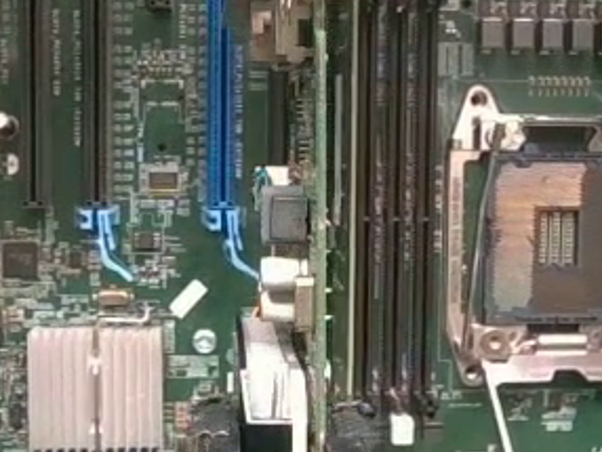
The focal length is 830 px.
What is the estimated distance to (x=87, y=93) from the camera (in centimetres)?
25.9

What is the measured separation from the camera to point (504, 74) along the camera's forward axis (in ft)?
0.94

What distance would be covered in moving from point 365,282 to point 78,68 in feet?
0.39

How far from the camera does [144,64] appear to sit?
269 mm

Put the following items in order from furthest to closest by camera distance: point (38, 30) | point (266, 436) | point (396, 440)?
point (396, 440) > point (38, 30) > point (266, 436)

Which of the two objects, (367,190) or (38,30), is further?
(367,190)

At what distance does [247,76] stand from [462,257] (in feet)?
0.31

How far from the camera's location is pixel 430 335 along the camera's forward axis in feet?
0.95

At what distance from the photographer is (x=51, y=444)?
0.880 feet

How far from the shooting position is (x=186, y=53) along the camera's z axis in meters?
0.27

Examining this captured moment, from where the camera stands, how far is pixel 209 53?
0.867 ft

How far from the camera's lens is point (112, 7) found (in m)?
0.27

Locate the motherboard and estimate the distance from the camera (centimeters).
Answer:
(171,181), 27.2 centimeters

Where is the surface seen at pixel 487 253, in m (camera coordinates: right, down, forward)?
(0.063, 0.009, 0.289)

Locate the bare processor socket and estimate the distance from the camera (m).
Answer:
[556, 230], 0.294 m

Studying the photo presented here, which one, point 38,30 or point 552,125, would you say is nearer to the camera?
point 38,30

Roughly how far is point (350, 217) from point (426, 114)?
4.3 centimetres

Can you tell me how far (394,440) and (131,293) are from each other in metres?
0.10

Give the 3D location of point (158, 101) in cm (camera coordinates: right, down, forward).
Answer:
(-4.7, -4.1, 27.1)
